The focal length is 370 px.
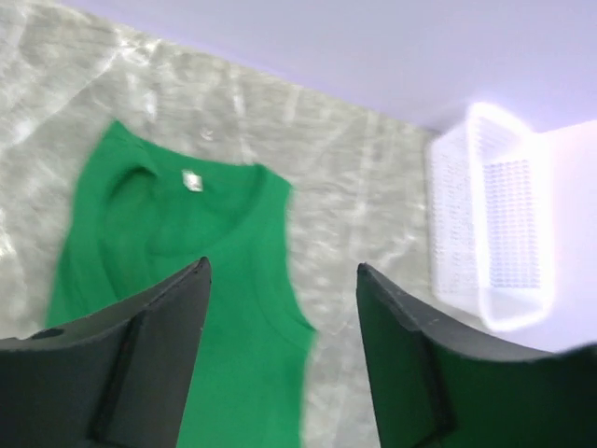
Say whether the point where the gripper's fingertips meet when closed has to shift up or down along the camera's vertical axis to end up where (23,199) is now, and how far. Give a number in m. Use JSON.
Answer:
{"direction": "up", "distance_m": 0.039}

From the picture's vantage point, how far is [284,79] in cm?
45.7

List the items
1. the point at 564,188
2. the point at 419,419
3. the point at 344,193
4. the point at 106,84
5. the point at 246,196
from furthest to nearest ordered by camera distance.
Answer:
the point at 564,188, the point at 344,193, the point at 246,196, the point at 106,84, the point at 419,419

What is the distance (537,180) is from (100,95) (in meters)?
0.728

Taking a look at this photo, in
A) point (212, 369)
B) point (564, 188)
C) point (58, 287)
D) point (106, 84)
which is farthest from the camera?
point (564, 188)

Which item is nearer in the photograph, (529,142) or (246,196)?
(246,196)

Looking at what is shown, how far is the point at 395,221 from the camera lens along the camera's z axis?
22.39 inches

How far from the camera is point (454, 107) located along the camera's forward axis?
574mm

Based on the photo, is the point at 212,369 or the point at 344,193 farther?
the point at 344,193

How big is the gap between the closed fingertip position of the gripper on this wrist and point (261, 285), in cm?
26.3

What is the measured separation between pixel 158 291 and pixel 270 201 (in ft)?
1.047

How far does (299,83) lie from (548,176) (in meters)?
0.530

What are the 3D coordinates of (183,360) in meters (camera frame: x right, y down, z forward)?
(-0.036, 0.043, 0.116)

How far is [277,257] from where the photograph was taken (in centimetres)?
42.2

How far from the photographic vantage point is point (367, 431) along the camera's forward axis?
49.4 centimetres

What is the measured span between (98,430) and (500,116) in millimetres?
679

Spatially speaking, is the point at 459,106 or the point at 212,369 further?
the point at 459,106

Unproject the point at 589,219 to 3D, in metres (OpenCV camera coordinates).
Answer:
(0.515, -0.012, 0.636)

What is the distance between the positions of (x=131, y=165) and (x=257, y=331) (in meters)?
0.213

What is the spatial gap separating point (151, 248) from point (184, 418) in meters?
0.164

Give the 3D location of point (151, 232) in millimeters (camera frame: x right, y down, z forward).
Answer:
(-134, 6, 335)

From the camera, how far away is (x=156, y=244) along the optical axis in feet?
1.104

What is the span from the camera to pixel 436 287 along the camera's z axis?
613mm

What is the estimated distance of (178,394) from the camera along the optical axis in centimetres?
11.2

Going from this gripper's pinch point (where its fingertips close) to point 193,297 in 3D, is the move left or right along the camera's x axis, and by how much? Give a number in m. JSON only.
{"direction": "left", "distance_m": 0.030}

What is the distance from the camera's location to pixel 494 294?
0.688 metres

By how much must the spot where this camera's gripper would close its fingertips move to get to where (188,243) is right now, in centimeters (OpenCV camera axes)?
(-10.0, -0.1, 20.7)
